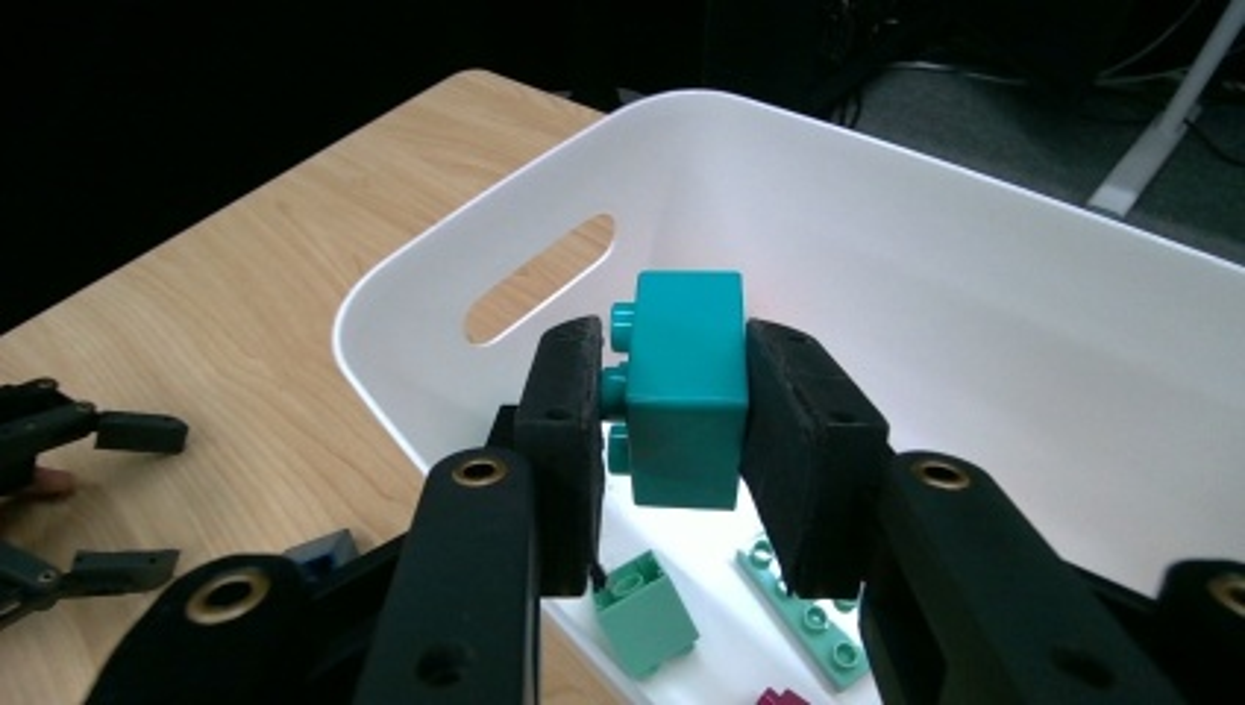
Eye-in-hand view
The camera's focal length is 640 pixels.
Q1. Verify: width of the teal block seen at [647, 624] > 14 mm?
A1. Yes

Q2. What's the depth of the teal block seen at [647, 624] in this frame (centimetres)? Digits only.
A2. 24.6

